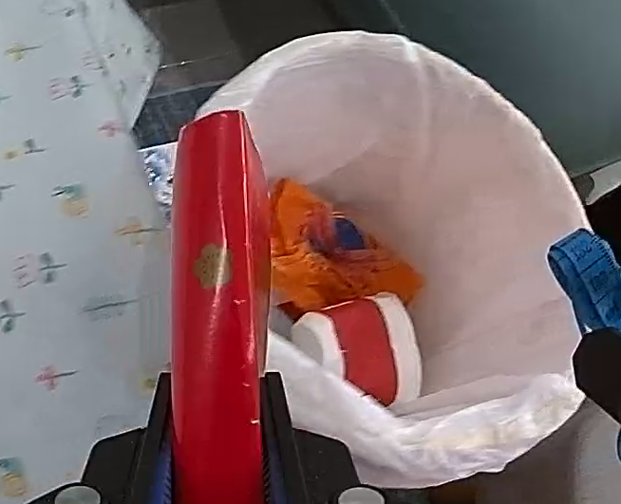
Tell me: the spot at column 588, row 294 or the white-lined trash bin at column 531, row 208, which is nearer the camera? Should be the spot at column 588, row 294.
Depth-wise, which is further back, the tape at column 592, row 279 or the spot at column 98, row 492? The tape at column 592, row 279 sits farther back.
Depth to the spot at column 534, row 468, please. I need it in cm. Approximately 53.4 centimeters.
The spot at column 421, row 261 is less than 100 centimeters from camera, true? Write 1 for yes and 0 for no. 1
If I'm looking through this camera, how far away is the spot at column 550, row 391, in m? It's roughly 0.273 meters from the lens.
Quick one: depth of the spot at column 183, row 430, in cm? Estimated at 9.0 centimeters.
